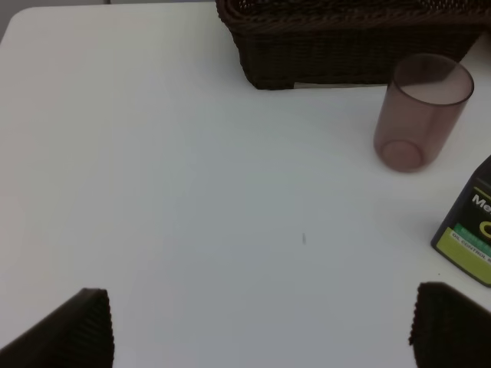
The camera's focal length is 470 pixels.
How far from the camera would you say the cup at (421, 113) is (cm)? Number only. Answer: 41.1
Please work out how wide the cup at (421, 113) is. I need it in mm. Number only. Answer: 67
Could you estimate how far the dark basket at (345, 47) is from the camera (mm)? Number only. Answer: 505
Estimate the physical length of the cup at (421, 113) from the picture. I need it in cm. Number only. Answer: 11.5
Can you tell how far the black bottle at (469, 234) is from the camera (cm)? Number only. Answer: 37.3
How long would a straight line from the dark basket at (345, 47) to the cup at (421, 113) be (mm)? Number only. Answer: 134
